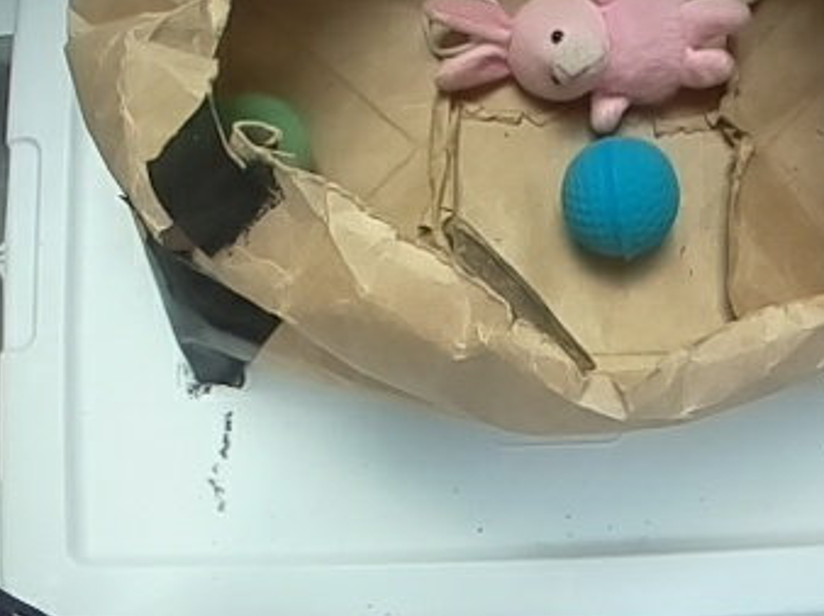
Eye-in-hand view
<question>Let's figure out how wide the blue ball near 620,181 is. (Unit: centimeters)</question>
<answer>3.7 cm</answer>
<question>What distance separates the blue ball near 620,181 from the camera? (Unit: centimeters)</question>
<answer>25.9 cm</answer>
